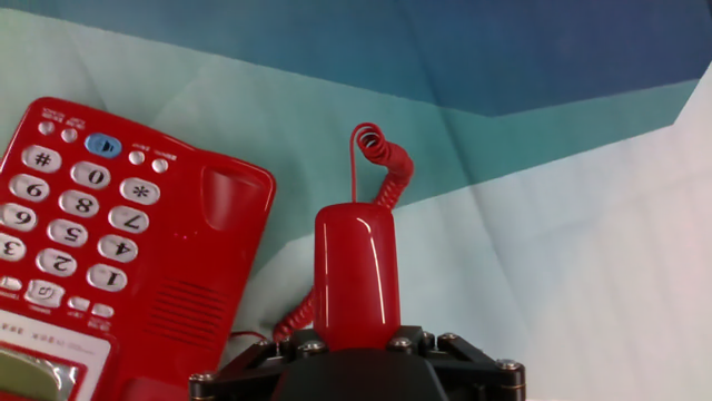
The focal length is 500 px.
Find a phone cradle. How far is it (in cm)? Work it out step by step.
Position in the image: (223, 241)
Opposite edges: (70, 379), (154, 131)
Apparent span = sqrt((154 - 70)**2 + (379 - 131)**2) = 262 px
Actual span ~ 15.4 cm
Depth = focal length * actual span / apparent span = 500 * 15.4 / 262 = 29.4 cm
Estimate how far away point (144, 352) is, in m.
0.303
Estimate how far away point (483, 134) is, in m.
0.359
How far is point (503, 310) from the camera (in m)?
0.372
